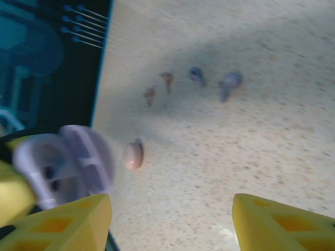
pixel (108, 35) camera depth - 27.0 in.
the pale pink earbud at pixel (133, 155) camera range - 13.9 in.
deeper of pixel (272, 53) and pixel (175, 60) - Pixel (175, 60).
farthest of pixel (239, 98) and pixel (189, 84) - Pixel (189, 84).
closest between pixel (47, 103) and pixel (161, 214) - Pixel (161, 214).
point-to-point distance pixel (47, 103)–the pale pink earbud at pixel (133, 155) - 20.0 in.
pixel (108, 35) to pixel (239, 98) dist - 24.4 in.
